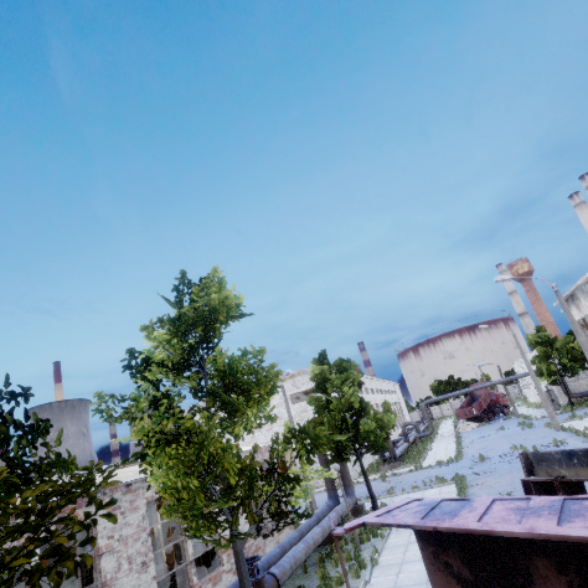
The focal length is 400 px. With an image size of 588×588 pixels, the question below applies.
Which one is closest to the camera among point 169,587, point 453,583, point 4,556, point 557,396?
point 4,556

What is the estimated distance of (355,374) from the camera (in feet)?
73.6

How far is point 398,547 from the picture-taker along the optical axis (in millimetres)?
15349

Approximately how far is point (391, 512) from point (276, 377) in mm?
3658

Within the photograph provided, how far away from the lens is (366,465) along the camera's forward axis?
43595 millimetres

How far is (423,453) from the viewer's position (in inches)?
1641

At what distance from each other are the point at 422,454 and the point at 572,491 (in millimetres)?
31794

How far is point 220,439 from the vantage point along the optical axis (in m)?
7.92

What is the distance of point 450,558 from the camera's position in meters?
7.37

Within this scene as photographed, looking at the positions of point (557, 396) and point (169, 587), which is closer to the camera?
point (169, 587)

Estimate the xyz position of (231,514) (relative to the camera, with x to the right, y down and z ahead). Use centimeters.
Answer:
(-140, 488, 851)

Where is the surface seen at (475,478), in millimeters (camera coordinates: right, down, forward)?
(10962, 11291, 24070)

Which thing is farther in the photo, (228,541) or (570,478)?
(570,478)

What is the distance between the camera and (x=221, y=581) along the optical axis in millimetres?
14431

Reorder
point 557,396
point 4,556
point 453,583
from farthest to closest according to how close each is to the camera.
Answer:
1. point 557,396
2. point 453,583
3. point 4,556

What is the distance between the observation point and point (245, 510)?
7.85 m

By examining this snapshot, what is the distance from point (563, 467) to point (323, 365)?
14075mm

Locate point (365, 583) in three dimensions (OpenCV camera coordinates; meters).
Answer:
(2.27, 9.40, 12.55)

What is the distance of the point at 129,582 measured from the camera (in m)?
11.0

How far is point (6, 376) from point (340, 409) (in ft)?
60.9

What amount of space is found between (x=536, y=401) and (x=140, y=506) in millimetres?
73515

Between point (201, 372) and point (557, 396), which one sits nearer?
point (201, 372)

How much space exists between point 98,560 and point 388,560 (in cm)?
993
